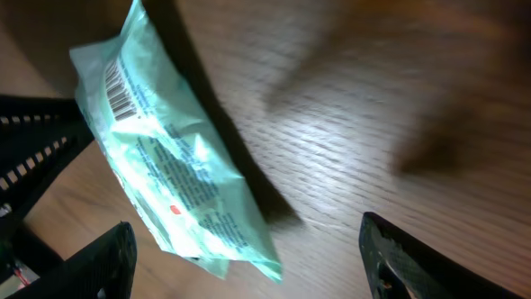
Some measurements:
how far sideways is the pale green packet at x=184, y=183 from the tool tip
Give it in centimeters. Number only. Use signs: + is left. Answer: 2.4
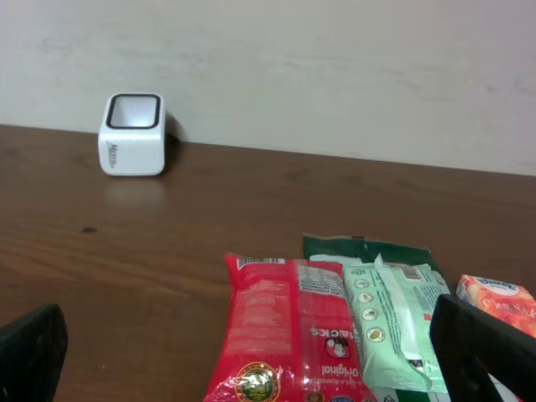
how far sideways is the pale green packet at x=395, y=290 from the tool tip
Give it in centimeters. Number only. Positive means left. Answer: -12.4
